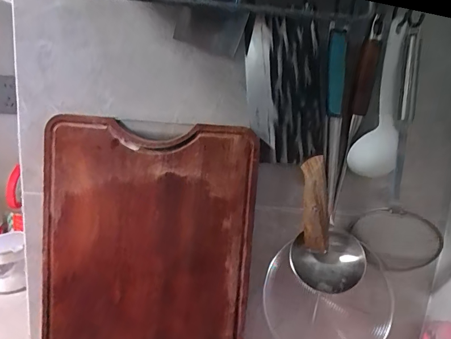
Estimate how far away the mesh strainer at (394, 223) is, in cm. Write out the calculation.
Opposite edges: (409, 34), (433, 259)
Actual span ≈ 29.4 cm
Span in the image = sqrt((433 - 409)^2 + (259 - 34)^2) = 226 px
Focal length ≈ 380 px
Distance from the camera = focal length * actual span / span in the image = 380 * 29.4 / 226 = 49.4 cm
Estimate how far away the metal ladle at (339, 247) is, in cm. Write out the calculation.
Opposite edges: (373, 17), (353, 286)
Actual span ≈ 34.2 cm
Span in the image = sqrt((373 - 353)^2 + (286 - 17)^2) = 270 px
Distance from the camera = focal length * actual span / span in the image = 380 * 34.2 / 270 = 48.1 cm
